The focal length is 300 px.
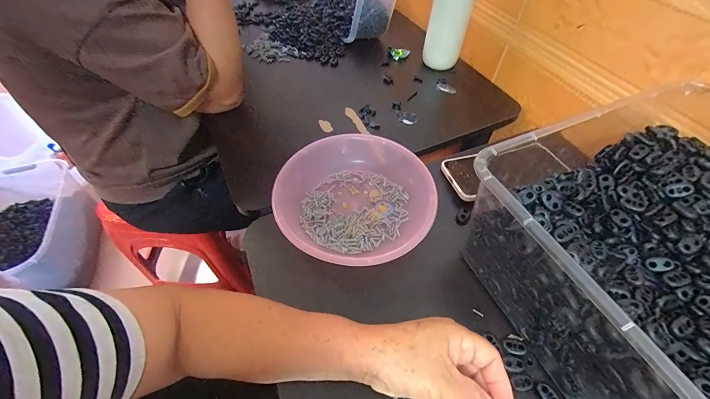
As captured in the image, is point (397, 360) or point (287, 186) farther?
point (287, 186)

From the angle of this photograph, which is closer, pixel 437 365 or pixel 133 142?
pixel 437 365

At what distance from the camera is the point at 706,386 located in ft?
0.711

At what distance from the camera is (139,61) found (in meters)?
0.383

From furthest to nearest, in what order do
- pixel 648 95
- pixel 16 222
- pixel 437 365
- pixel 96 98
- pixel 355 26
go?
pixel 16 222
pixel 355 26
pixel 96 98
pixel 648 95
pixel 437 365

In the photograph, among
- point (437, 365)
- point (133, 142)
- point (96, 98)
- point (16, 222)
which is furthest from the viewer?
point (16, 222)

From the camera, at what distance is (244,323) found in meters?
0.260

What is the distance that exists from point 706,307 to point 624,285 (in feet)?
0.184

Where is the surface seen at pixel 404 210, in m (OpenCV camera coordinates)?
(0.064, 0.015, 0.389)

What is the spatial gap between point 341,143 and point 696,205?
37.5 centimetres

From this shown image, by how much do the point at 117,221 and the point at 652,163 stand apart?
92.9 centimetres

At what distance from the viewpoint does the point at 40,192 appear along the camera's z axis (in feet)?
3.424

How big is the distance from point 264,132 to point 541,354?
0.549m

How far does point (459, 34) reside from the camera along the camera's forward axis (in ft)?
1.699

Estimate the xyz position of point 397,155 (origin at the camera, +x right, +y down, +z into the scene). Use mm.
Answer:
(58, -60, 412)

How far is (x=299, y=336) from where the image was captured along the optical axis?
247 mm

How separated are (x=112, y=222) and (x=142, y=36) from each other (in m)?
0.508

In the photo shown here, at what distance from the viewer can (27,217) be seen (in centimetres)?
101.5

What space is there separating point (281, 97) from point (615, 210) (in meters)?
0.524

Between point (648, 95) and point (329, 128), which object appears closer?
point (648, 95)

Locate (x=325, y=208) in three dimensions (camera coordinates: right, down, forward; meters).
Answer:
(-0.038, 0.011, 0.390)

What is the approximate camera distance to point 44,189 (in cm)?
104.3

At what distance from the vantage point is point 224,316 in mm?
265
